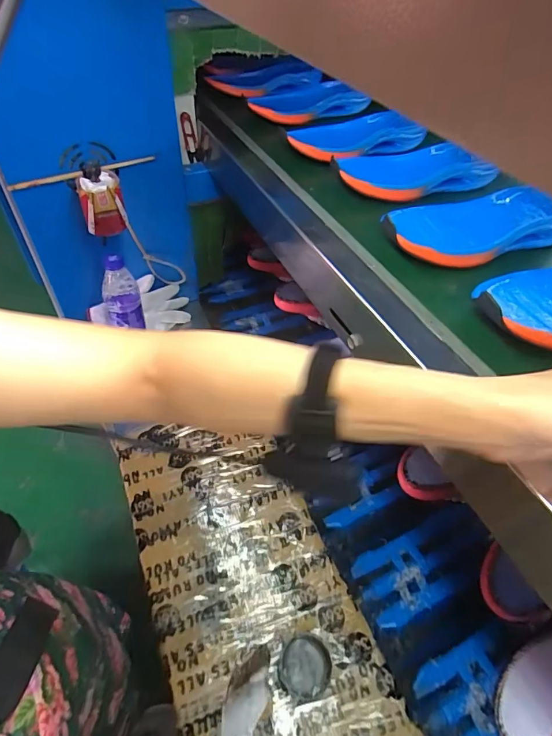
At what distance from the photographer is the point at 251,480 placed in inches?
28.20

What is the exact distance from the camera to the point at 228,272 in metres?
1.031

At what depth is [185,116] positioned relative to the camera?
705 millimetres

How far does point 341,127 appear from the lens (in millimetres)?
641

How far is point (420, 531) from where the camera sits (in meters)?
0.716

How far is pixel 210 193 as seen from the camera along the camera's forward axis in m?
0.790

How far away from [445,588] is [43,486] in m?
1.192

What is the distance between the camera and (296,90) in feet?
2.475

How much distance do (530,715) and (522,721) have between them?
11 millimetres

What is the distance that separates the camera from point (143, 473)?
72.0 centimetres

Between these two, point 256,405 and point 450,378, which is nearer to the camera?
point 450,378

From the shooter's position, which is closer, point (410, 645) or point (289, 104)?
point (289, 104)

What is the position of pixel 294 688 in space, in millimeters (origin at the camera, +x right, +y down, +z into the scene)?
(20, 358, 557)

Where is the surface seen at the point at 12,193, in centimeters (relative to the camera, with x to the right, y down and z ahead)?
(-41.9, -27.9, 65.9)

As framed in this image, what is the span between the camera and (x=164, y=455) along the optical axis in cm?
73.8

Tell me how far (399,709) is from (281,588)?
0.176m

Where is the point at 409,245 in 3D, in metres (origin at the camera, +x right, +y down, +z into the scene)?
(0.140, -0.132, 0.451)

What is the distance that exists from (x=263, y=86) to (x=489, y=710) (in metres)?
0.989

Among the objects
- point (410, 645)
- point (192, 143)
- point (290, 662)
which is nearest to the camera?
point (290, 662)

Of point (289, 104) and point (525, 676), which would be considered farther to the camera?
point (289, 104)

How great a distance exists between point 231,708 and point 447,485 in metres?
0.397

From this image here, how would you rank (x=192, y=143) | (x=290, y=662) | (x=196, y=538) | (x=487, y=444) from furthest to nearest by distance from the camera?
(x=192, y=143), (x=196, y=538), (x=290, y=662), (x=487, y=444)

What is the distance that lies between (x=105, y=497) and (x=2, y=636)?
1.087m
